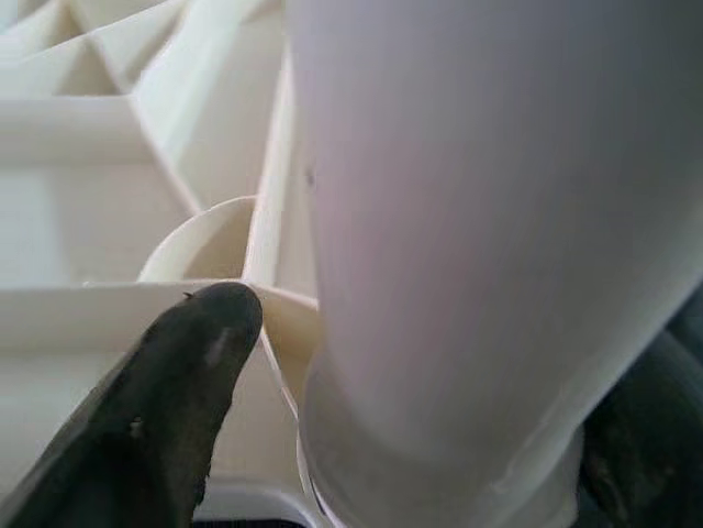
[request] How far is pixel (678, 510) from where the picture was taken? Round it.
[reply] That's 6 centimeters.
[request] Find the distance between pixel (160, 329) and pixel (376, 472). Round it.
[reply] Approximately 4 centimeters.
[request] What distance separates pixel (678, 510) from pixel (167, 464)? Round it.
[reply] Around 7 centimeters, point to point.
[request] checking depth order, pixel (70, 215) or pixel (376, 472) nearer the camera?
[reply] I'd say pixel (376, 472).
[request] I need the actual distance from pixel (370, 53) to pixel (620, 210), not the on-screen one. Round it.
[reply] Somewhere around 3 centimeters.
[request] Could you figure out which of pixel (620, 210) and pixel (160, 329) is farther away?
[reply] I'd go with pixel (160, 329).
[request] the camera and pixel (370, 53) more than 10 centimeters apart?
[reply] no
